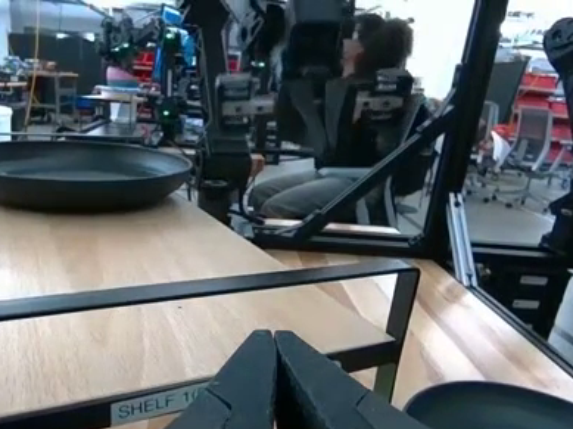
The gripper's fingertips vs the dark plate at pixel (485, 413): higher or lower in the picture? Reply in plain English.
In the picture, the gripper's fingertips appear higher than the dark plate at pixel (485, 413).
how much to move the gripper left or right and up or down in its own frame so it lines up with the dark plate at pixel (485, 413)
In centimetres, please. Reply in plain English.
To center the dark plate at pixel (485, 413) on the tool axis, the gripper moves 19.4 centimeters right and 18.7 centimeters down.
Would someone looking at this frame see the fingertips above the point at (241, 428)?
Yes.
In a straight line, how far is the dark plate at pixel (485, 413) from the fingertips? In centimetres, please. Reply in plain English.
The distance from the fingertips to the dark plate at pixel (485, 413) is 35.3 centimeters.
